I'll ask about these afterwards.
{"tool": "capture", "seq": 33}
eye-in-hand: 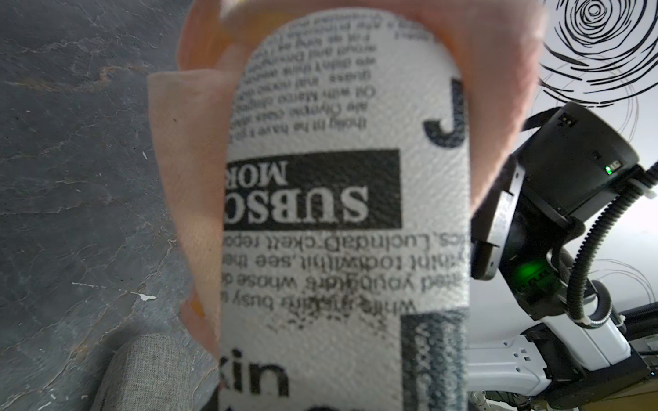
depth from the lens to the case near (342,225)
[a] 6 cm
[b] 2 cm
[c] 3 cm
a
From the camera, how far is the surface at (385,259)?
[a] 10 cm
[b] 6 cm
b
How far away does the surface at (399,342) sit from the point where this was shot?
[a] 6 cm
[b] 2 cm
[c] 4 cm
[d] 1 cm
a
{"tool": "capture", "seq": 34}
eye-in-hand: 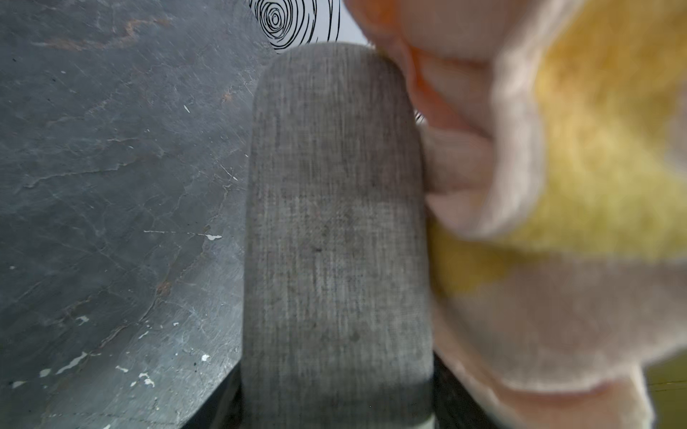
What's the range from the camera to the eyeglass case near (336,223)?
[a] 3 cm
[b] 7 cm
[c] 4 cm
b
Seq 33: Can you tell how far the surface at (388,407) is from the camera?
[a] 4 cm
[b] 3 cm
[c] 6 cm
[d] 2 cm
c
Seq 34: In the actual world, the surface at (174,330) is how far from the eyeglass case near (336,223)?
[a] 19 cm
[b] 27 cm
a
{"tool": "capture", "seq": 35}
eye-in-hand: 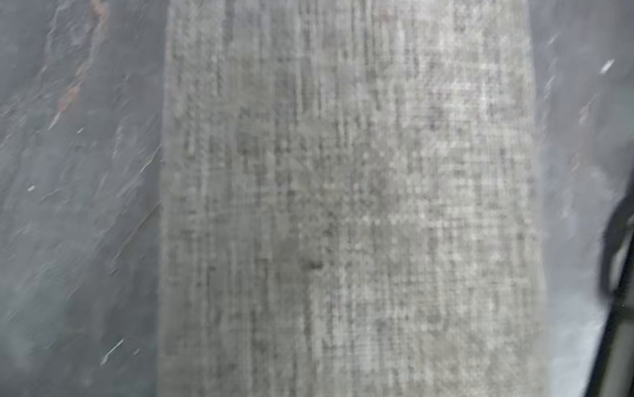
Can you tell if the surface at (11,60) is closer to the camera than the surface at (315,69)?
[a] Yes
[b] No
b
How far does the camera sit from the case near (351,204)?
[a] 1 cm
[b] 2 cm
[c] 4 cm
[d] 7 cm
d
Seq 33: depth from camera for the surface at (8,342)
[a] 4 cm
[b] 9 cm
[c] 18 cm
c
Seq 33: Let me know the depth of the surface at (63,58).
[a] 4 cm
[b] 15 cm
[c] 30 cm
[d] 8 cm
c
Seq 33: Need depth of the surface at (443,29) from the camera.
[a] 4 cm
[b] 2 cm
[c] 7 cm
c
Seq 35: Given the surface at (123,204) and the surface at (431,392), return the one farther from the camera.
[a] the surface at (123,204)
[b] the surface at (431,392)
a
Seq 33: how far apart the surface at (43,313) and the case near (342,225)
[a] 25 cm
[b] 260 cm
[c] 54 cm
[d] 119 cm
a
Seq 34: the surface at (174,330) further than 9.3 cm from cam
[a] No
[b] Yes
b
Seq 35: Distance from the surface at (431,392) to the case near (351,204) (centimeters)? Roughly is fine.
3 cm
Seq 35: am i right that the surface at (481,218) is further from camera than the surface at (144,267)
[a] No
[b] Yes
a
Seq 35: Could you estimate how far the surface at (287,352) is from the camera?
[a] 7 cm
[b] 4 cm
a
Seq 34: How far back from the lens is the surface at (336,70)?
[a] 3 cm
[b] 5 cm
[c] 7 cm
c
